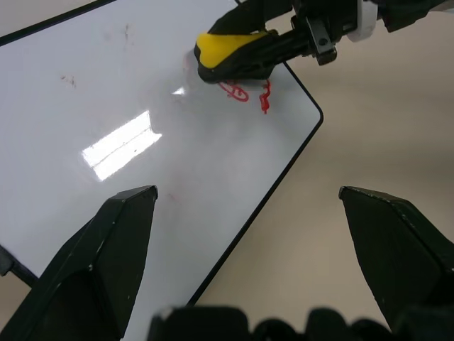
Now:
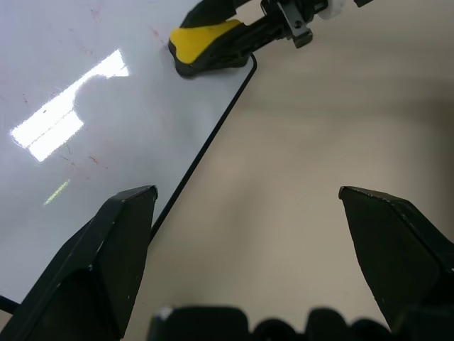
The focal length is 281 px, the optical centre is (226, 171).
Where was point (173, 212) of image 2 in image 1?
[229, 257]
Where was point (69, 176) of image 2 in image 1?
hidden
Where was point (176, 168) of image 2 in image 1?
[238, 215]
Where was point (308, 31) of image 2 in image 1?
moved
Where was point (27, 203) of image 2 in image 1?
hidden
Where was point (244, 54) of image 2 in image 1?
moved
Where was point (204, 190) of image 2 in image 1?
[261, 239]
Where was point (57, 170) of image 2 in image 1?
hidden
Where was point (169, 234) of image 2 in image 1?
[223, 279]
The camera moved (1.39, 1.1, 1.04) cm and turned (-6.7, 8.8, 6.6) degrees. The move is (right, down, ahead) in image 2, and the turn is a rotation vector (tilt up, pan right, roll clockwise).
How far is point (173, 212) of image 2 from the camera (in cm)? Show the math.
In image 1: (229, 257)
Lens distortion: small
With the camera's turn undone = (229, 257) rotated by (6.7, -8.8, -6.6) degrees = (194, 224)
Disparity in x = 194 - 173 = 21 px
Pixels from centre = 194 - 226 = -32 px
Depth = (focal length × move right - pixels from centre × move ahead) / disparity = (281 × 1.39 - (-32) × 1.04) / 21 = (390.59 - (-33.28)) / 21 = 423.87 / 21 = 20.2 cm
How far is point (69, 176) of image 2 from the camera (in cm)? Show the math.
In image 1: hidden, so can't triangulate
Estimated depth ≈ 15.7 cm
